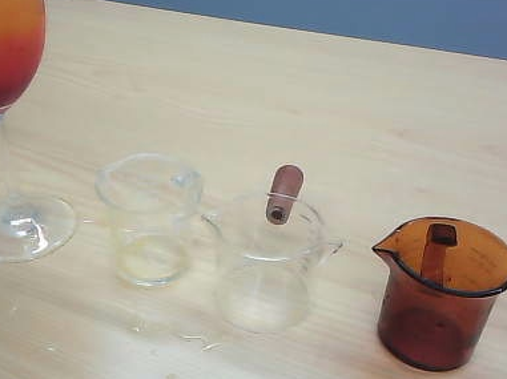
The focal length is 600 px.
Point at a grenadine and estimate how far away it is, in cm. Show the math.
Position in the image: (433, 338)
Edge pixels: (389, 351), (474, 223)
Size in pixels = sqrt((474 - 389)^2 + (351 - 223)^2) = 154 px
Actual size: about 8.0 cm
Distance from the camera = focal length * actual size / size in pixels = 600 * 8.0 / 154 = 31.2 cm
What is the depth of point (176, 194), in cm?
44.4
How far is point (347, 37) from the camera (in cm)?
67.8
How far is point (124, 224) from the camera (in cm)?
41.5
